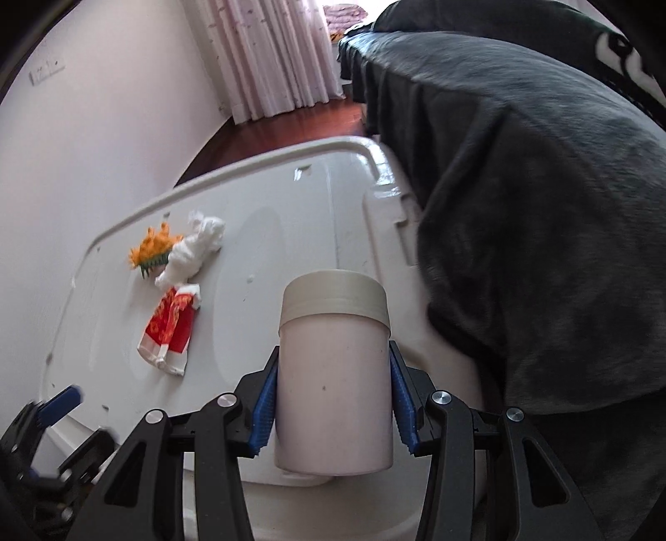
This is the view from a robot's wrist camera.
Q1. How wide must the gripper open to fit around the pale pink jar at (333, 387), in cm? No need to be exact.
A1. roughly 4cm

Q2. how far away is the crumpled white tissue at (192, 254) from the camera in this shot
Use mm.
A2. roughly 221mm

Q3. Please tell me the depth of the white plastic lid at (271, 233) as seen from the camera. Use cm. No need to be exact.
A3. roughly 24cm

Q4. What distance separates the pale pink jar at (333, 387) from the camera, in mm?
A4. roughly 78mm

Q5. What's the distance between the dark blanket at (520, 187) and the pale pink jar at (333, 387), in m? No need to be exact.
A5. roughly 0.11m

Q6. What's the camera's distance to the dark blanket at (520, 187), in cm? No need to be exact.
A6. roughly 9cm

